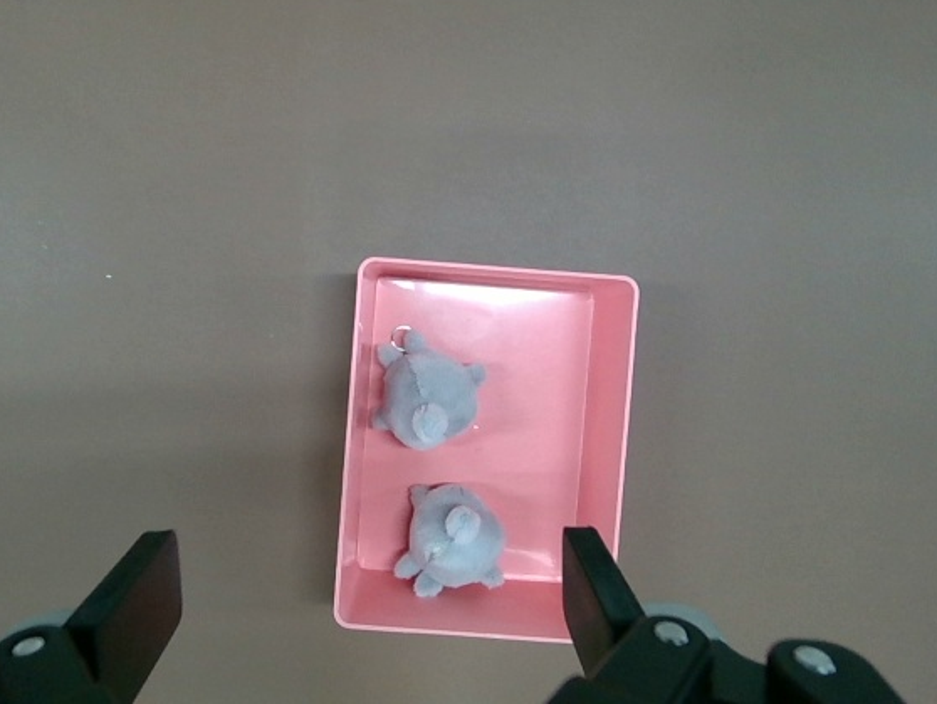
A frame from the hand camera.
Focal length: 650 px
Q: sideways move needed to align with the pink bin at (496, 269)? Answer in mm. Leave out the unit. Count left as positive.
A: -86
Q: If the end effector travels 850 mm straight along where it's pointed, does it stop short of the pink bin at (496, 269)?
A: no
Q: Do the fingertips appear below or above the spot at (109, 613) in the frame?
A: above
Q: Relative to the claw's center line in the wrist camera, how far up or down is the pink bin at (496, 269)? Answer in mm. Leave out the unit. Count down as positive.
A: -42
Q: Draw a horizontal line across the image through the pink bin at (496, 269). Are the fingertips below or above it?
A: below
